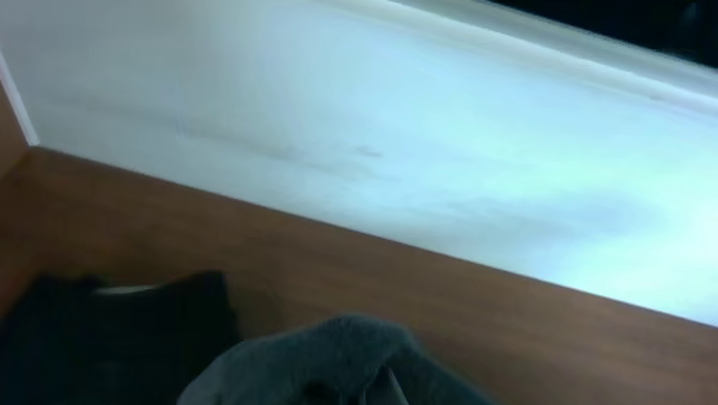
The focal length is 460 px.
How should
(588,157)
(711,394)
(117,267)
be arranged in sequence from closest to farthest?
(588,157) < (117,267) < (711,394)

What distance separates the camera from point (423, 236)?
746mm

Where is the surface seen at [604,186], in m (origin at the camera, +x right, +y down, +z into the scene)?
(0.327, -0.021, 0.607)

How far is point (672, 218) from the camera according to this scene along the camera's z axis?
0.626 metres

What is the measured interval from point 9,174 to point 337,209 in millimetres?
506

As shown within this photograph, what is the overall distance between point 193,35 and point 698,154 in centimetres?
62.3

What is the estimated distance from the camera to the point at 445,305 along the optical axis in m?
0.704

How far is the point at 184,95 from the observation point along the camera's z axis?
0.617 metres

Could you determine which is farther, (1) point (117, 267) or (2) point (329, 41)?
(1) point (117, 267)

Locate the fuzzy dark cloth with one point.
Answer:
(315, 353)

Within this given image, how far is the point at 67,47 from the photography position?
1.944 feet

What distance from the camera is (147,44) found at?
570mm

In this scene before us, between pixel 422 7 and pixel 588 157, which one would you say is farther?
pixel 588 157

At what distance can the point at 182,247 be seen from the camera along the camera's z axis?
2.213 feet

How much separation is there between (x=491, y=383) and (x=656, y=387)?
0.276m

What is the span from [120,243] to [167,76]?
0.249 m

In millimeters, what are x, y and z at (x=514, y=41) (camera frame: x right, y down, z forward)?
(164, -170, 485)

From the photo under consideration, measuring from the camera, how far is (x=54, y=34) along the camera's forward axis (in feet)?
1.908
